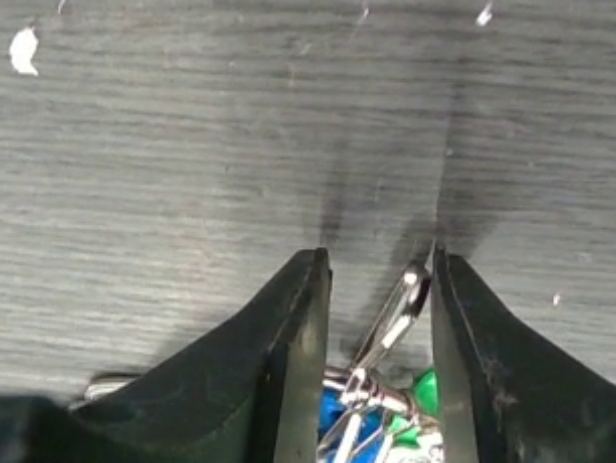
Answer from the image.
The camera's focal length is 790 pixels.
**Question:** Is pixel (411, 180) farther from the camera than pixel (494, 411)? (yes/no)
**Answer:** yes

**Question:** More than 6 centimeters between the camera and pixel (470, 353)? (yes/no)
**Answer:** yes

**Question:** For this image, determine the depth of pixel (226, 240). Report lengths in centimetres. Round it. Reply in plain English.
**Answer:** The depth at pixel (226, 240) is 16 centimeters.

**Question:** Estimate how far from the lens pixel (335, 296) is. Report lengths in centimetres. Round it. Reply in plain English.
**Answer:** Along the camera's viewing axis, pixel (335, 296) is 16 centimeters out.

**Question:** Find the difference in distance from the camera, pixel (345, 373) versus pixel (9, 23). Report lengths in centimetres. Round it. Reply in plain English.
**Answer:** The additional distance from the camera to pixel (345, 373), beyond pixel (9, 23), is 4 centimeters.

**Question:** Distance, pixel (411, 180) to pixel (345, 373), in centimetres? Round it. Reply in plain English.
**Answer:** From pixel (411, 180) to pixel (345, 373) it is 5 centimeters.

